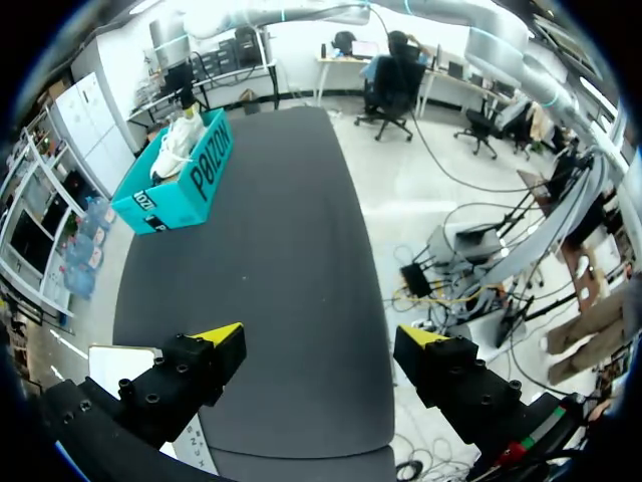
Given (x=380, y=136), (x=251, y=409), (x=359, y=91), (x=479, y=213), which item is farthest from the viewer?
(x=359, y=91)

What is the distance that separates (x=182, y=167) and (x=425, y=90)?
3.142 m

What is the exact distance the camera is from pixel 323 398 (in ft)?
0.994

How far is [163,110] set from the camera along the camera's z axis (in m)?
2.183

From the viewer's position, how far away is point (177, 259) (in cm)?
44.5

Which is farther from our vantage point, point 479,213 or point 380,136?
point 380,136

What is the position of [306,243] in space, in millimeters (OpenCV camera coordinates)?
(-33, -6, 463)

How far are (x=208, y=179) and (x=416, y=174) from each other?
1748 millimetres

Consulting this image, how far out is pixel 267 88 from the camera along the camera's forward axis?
2426 millimetres

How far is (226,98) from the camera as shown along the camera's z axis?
96.11 inches

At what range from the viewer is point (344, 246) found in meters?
0.456

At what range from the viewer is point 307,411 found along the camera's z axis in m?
0.289

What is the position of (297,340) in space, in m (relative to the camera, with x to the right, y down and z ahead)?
(-0.044, 0.172, 0.358)

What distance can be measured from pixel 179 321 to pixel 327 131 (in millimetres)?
768

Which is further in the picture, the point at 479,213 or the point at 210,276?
the point at 479,213

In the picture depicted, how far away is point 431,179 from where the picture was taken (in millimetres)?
1680

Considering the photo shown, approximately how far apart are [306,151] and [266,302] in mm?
492

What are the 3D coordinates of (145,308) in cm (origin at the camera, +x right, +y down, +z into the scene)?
(-43.7, 15.5, 37.6)

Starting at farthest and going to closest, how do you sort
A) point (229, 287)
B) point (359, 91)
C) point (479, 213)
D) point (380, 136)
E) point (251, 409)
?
point (359, 91), point (380, 136), point (479, 213), point (229, 287), point (251, 409)

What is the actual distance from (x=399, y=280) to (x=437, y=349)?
1.083 m

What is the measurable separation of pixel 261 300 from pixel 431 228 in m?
1.381

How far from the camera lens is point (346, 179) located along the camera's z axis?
56.7cm

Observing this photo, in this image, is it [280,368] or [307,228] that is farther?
[307,228]
